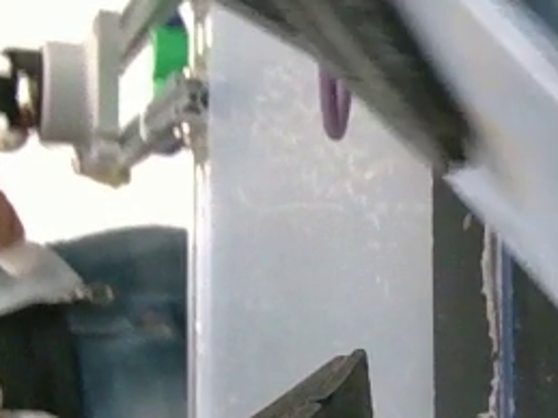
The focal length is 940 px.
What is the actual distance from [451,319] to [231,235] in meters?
0.335

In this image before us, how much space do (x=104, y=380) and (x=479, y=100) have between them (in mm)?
1001

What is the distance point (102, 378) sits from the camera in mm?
1073

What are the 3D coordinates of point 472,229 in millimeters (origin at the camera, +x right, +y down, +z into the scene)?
(75, 8, 360)

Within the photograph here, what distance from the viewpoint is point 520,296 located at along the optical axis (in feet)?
1.087

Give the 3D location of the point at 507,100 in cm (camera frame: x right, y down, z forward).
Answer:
(2.5, -1.2, 10.1)

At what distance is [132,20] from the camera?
97.5 cm

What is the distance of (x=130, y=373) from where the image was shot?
107.3cm

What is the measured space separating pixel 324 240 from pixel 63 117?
0.575 m

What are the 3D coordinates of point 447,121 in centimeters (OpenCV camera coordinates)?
(2.2, -1.1, 12.1)

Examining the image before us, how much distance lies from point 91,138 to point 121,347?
227mm

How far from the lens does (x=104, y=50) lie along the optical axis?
103.5 centimetres

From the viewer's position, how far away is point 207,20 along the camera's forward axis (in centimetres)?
79.0

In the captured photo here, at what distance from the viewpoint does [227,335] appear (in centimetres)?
70.3

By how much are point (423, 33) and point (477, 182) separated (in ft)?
0.085

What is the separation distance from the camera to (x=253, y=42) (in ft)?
2.171

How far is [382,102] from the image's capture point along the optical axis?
12.9 centimetres
